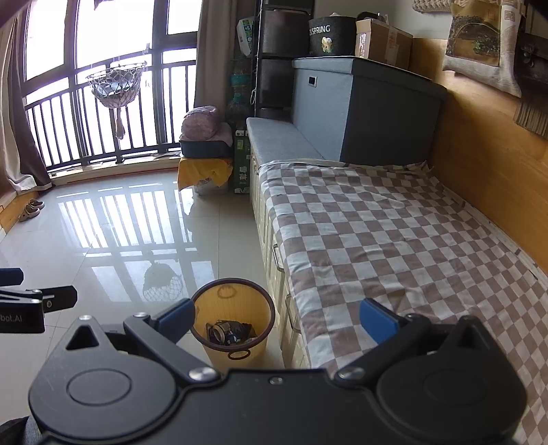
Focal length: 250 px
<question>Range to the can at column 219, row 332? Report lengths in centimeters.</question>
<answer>~73.6 cm.</answer>
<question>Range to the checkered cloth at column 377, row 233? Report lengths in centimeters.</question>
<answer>~50.6 cm.</answer>
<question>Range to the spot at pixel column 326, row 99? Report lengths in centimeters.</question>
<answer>~77.3 cm.</answer>
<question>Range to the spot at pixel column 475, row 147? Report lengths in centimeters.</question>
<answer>~56.4 cm.</answer>
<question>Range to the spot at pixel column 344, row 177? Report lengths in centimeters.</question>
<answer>~69.0 cm.</answer>
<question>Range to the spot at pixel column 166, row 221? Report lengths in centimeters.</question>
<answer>~141.1 cm.</answer>
